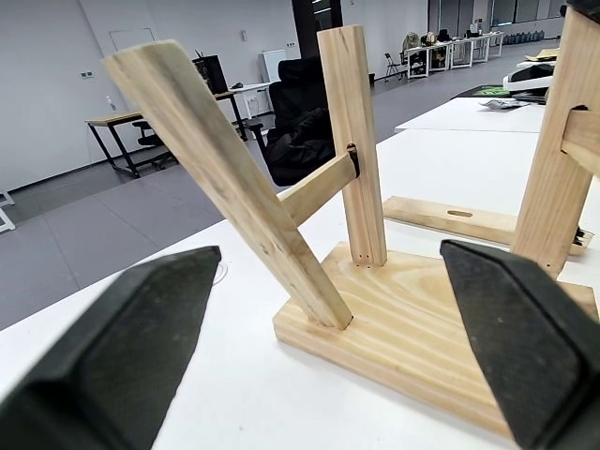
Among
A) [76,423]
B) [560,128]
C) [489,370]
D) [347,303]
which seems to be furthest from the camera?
[347,303]

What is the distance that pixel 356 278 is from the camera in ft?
0.94

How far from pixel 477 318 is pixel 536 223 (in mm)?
192

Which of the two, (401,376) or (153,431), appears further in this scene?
(401,376)

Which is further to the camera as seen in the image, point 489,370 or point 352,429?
point 352,429

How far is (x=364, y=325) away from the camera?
235 mm

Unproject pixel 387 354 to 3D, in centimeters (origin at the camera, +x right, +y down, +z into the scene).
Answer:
(5.5, 8.5, 21.1)

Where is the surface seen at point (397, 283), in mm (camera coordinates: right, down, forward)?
(81, 42, 271)

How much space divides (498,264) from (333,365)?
20.2cm

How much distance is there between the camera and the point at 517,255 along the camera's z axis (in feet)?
0.24

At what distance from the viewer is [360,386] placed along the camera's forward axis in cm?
22.3

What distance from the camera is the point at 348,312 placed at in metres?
0.24

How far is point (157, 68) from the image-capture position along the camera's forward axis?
0.12 metres

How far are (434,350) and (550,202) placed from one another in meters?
0.14

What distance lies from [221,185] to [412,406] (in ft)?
0.65

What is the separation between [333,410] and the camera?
0.691ft

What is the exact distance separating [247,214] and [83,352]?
118 mm

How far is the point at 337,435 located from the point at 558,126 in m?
0.26

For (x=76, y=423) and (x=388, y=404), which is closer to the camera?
(x=76, y=423)

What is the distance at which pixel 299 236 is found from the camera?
0.18 m

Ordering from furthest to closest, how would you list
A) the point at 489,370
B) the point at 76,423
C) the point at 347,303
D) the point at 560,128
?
the point at 347,303
the point at 560,128
the point at 489,370
the point at 76,423

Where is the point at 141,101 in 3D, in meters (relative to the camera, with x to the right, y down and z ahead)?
(-0.078, -0.063, 0.129)

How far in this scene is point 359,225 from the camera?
10.85 inches
